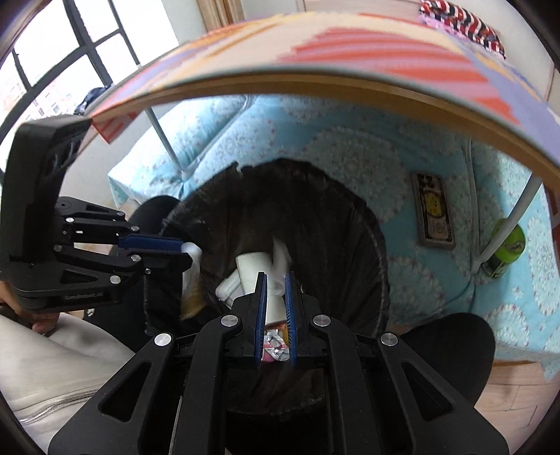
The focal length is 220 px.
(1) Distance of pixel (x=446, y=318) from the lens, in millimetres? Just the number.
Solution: 215
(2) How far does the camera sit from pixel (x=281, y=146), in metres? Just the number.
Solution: 0.443
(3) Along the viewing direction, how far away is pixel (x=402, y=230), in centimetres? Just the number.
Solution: 31.2
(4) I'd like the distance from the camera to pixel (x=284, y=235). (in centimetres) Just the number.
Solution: 26.7
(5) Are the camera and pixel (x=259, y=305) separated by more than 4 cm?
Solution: yes
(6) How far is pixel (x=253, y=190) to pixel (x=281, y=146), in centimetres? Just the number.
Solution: 25.8
